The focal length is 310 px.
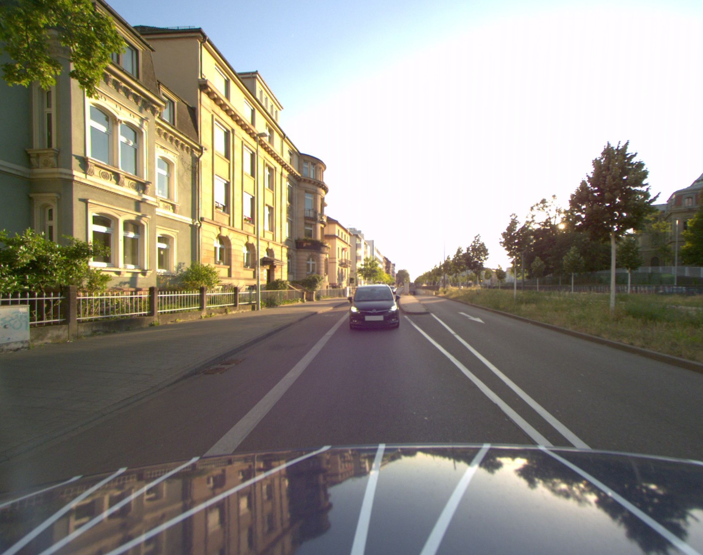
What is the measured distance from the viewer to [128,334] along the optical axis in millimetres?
10342

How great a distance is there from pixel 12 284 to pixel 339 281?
4754 cm

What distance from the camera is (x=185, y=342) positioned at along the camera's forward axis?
925 cm

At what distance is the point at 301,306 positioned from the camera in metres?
22.8

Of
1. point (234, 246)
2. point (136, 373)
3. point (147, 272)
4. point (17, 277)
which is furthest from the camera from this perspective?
point (234, 246)

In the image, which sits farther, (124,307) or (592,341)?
(124,307)

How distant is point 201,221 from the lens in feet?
65.0

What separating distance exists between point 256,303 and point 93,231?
8.01 meters

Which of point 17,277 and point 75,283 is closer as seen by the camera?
point 17,277

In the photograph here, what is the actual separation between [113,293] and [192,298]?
445 cm

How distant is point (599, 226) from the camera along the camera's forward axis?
9.69m

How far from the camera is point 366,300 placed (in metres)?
12.9

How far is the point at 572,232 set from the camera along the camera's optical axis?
10886 millimetres

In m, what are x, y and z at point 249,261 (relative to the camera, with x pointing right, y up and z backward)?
(-8.05, 1.21, -26.29)

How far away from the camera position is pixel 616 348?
20.8 ft

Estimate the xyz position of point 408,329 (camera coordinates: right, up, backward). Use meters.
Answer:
(2.19, -1.94, -11.32)

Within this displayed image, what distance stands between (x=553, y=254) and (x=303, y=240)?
66962 millimetres

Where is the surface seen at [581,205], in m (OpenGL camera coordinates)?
(8.16, 2.56, -10.24)

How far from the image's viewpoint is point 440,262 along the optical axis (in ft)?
193

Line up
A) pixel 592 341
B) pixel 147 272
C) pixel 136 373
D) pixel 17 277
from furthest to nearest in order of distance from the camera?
pixel 147 272
pixel 17 277
pixel 592 341
pixel 136 373

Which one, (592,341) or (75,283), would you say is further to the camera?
(75,283)

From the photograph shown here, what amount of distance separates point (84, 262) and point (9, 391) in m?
4.16

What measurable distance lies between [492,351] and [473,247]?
2379 centimetres
